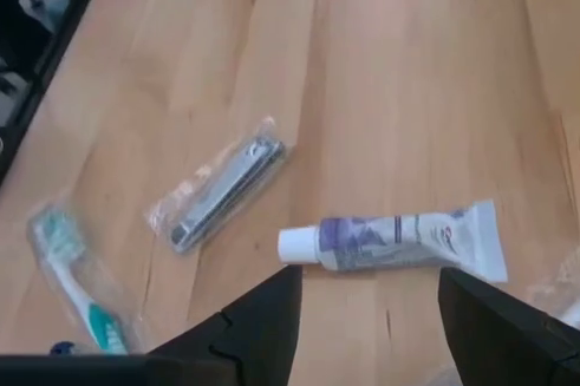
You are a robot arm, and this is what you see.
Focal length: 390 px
- Am I, at my fingertips, closer than 20 cm to the bagged nail clipper at (191,213)?
- Yes.
- I need to line up with the toothbrush at (59,243). How far sideways, in centimetres?
- Left: 16.1 cm.
- How far left/right must the TCP travel to sit in line with the white toothpaste tube at (351,243), in centimetres?
- Left: 0.6 cm.
